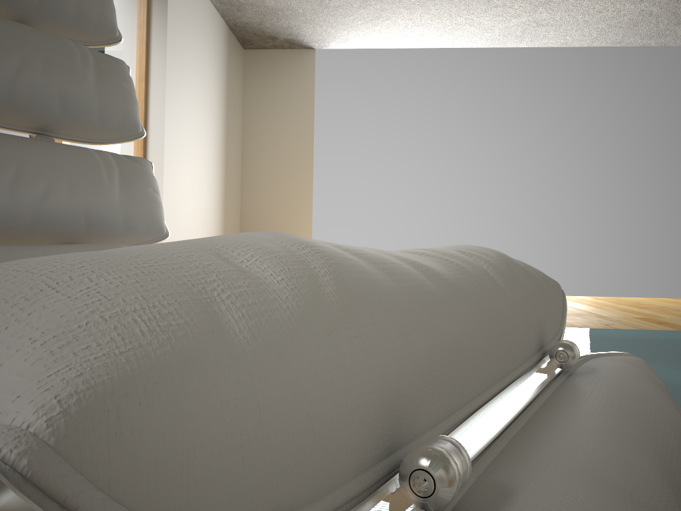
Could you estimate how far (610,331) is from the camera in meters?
3.09

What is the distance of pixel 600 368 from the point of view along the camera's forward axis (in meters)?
0.47

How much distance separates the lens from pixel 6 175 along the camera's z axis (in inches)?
24.4

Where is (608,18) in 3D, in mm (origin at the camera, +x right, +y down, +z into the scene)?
(2314, -1897, 5097)

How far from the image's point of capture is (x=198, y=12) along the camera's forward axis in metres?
4.58

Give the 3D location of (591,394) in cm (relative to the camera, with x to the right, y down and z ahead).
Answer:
(16, 10, 38)

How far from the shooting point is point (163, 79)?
3932mm

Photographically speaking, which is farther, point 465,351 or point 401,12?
point 401,12

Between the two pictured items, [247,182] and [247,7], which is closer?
[247,7]

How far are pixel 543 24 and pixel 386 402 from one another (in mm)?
5699

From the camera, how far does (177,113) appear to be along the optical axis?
13.7 feet

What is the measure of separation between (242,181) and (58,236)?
539cm

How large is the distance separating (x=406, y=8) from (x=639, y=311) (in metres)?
3.02

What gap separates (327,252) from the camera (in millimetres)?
227

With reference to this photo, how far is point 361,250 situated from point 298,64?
602 centimetres

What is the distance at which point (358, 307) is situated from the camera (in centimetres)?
21

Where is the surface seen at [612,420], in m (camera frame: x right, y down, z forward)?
(0.15, 0.10, 0.33)

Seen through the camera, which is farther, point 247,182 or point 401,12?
point 247,182

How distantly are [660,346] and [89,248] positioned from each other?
260cm

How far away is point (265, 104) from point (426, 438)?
19.7 ft

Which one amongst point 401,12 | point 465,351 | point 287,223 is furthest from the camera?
point 287,223

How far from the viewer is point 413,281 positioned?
275 mm

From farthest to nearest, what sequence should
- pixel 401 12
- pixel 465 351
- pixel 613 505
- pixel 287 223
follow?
pixel 287 223 → pixel 401 12 → pixel 465 351 → pixel 613 505
